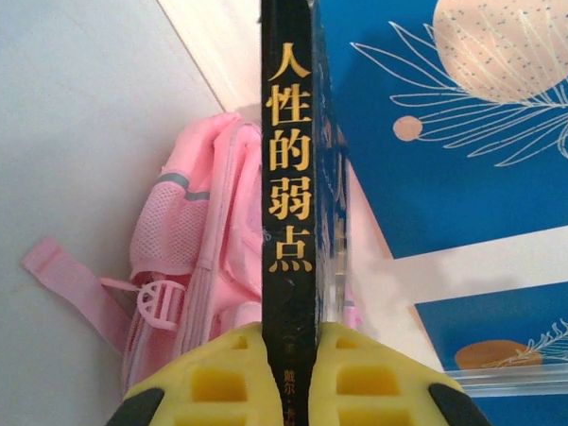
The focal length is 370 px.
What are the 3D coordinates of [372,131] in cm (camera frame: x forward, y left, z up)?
(48.1, -11.6, 10.6)

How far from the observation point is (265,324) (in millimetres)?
82

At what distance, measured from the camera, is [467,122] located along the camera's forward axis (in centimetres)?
45.1

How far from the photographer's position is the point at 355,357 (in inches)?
2.90

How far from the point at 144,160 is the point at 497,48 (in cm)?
38.8

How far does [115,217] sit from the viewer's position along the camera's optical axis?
0.30 m

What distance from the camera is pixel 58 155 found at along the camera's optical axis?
0.894 feet

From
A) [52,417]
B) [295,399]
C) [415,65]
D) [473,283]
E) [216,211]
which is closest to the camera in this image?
[295,399]

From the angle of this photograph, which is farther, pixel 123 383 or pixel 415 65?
pixel 415 65

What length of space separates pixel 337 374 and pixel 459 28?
42.9 cm

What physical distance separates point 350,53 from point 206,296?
1.041 feet

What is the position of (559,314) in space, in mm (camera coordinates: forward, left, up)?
(634, -480, -176)

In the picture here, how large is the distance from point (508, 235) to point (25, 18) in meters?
0.62

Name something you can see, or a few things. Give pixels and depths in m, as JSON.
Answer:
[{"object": "student bag", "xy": [200, 236], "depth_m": 0.306}]

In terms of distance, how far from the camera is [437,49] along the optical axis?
405 millimetres

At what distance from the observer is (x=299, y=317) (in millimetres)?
80

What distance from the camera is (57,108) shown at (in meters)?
0.28

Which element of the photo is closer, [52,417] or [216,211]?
[52,417]
